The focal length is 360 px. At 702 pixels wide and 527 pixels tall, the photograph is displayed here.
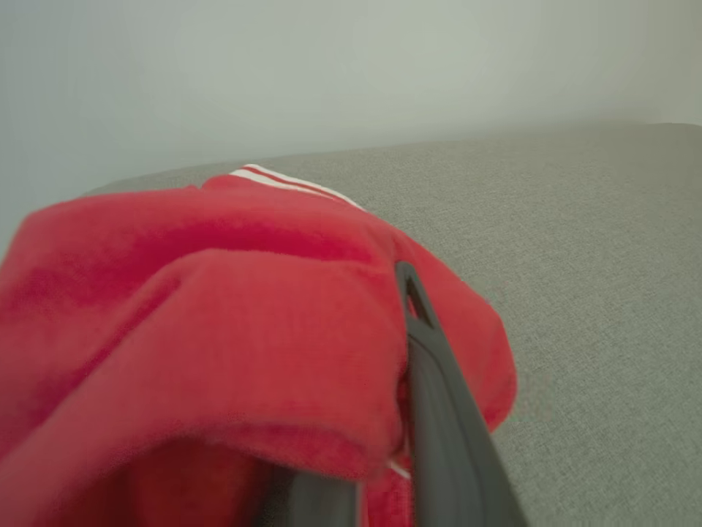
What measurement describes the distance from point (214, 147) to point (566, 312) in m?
0.395

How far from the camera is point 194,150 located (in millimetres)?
424

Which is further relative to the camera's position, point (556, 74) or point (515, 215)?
point (556, 74)

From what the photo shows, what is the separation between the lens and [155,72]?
1.127 feet

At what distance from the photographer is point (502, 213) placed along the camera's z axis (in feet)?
0.946

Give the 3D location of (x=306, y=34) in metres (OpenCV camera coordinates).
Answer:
(-0.042, -0.219, 0.344)

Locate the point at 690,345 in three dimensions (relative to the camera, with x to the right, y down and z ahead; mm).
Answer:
(230, 56, 227)

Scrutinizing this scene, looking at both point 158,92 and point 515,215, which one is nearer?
point 515,215

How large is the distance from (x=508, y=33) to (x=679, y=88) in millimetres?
388

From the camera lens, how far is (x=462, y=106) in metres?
0.453

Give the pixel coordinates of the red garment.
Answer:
[192,330]

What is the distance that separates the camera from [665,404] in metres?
0.202

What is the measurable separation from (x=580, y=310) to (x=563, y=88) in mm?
377

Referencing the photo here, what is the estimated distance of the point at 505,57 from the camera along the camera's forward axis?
1.334 feet

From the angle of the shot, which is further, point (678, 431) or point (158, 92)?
point (158, 92)

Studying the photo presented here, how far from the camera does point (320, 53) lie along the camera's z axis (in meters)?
0.362

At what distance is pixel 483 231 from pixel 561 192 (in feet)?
0.331

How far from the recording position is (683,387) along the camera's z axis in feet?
0.685

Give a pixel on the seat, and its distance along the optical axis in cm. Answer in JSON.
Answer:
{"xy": [631, 293], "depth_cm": 24.9}
